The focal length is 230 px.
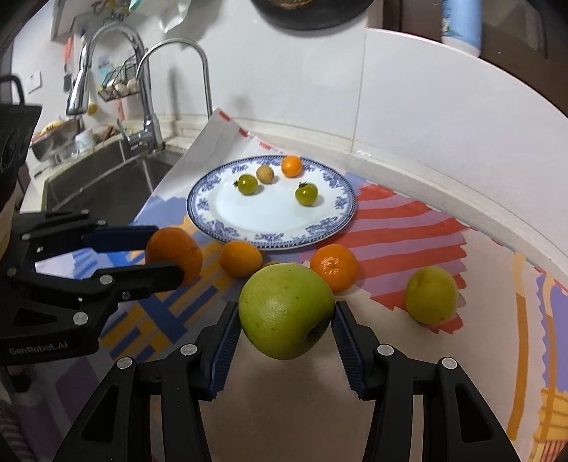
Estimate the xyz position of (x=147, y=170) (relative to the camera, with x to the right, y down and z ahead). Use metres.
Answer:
(-0.313, -0.143, 0.444)

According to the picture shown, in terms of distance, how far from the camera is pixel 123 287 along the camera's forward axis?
89 mm

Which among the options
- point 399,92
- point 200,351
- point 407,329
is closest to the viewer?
point 200,351

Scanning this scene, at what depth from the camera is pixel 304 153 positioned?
37.5 cm

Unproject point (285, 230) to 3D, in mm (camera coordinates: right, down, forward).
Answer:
(1, -1, 246)

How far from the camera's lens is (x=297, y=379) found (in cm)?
13.5

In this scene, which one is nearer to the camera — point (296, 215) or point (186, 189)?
point (296, 215)

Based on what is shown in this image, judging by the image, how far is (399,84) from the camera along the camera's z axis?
231 mm

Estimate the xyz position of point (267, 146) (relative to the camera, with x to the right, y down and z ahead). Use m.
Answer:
(-0.031, -0.154, 0.395)

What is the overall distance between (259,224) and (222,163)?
0.626 ft

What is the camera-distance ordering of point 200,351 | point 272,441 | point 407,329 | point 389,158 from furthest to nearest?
point 389,158, point 407,329, point 272,441, point 200,351

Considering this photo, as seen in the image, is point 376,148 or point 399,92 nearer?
point 399,92

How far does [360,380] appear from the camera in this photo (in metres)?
0.062

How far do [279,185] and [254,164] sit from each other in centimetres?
7.3

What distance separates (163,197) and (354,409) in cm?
38.8

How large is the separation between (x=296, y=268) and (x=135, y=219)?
27.1cm

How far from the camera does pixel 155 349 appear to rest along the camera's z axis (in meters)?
0.144

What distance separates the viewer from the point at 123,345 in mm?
141

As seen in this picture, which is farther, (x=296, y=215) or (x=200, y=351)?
(x=296, y=215)

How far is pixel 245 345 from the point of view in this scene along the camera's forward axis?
15.4 centimetres

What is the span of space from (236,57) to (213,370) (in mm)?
479

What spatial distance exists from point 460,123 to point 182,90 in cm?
61.0

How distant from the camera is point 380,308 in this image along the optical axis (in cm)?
17.8
